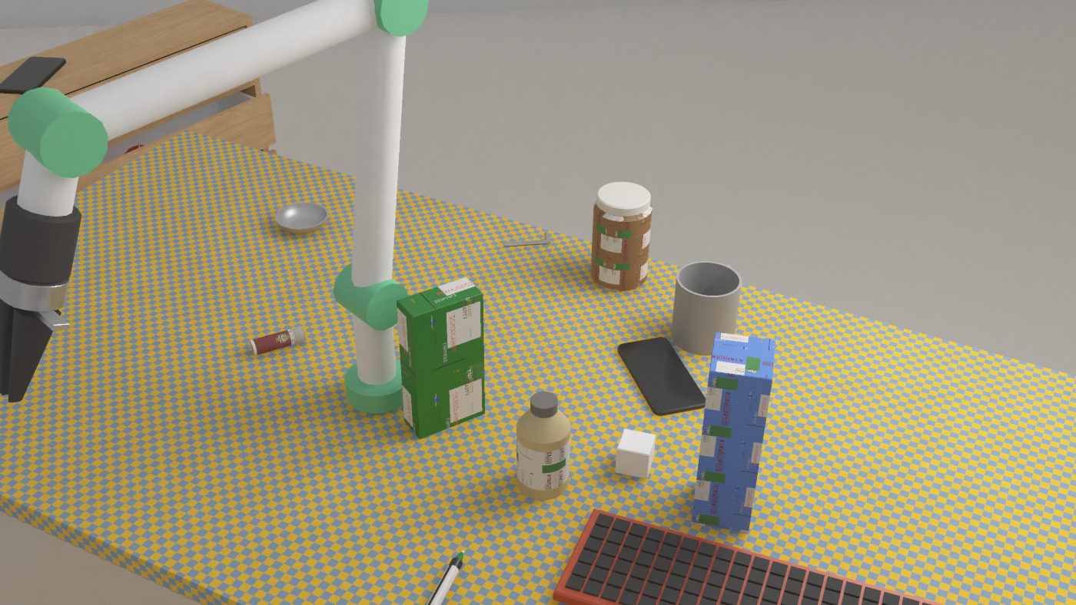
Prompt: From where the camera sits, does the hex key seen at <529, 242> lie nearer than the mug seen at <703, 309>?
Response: Nope

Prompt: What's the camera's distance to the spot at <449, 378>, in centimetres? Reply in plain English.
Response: The spot at <449, 378> appears at a camera distance of 140 cm.

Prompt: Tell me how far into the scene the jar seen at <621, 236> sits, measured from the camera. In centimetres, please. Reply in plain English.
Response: Seen from the camera, the jar seen at <621, 236> lies at a depth of 163 cm.

